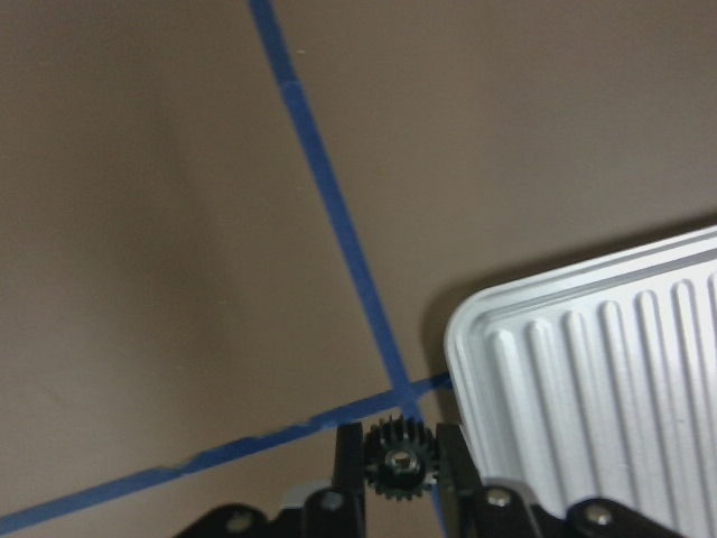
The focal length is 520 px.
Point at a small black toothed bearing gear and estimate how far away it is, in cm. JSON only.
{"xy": [399, 447], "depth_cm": 14.7}
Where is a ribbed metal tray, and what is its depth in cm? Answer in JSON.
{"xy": [584, 363], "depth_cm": 28.4}
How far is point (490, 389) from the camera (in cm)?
28.5
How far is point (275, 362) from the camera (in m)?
0.277
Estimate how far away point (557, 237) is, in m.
0.273
